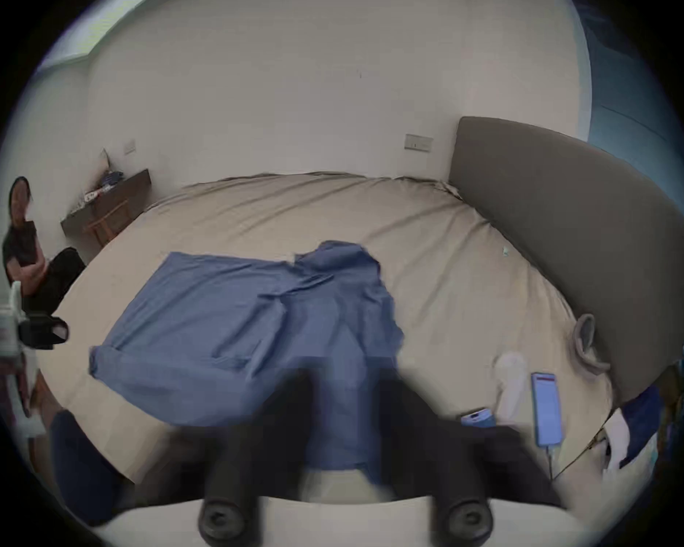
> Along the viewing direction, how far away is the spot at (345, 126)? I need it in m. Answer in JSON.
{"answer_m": 1.024}
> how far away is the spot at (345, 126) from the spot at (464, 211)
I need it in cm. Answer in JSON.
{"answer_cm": 82.0}
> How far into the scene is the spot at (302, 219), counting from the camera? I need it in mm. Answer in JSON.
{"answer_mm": 698}
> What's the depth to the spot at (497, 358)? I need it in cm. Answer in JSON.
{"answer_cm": 31.4}
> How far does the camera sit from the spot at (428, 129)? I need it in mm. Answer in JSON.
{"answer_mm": 1014}
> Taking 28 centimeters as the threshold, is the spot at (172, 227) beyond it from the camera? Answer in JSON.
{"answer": true}
